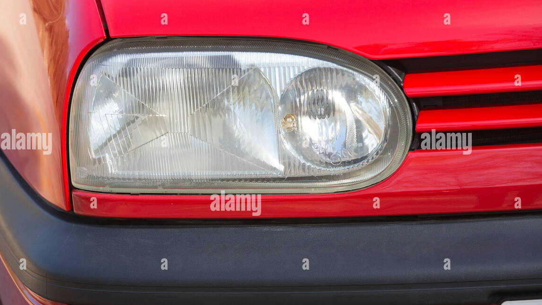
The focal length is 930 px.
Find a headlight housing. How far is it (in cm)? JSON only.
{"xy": [233, 119], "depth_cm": 103.0}
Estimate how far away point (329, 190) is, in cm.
103.1
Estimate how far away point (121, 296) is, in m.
1.026
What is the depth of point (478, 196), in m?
1.008
